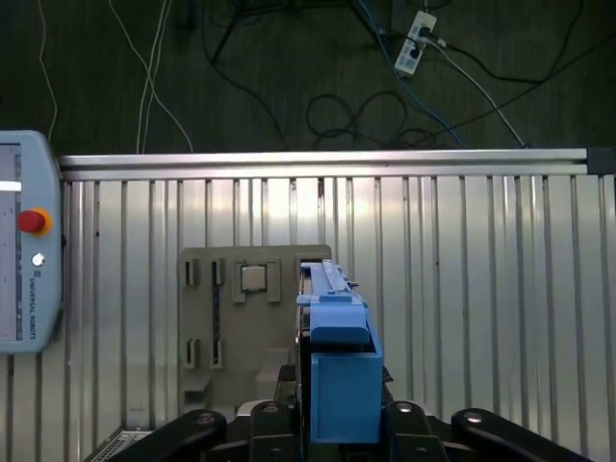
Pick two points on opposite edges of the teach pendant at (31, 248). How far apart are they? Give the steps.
Actual span: about 29.3 cm
Endpoints: (31, 131), (31, 352)
Apparent span = 352 - 131 = 221 px
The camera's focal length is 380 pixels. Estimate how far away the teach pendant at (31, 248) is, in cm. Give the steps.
Distance = focal length * actual span / apparent span = 380 * 29.3 / 221 = 50.4 cm
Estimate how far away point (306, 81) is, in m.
1.40
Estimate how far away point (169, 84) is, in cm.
140.7
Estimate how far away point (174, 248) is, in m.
0.54
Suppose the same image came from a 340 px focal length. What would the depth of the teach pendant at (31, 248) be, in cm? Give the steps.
Distance = focal length * actual span / apparent span = 340 * 29.3 / 221 = 45.1 cm
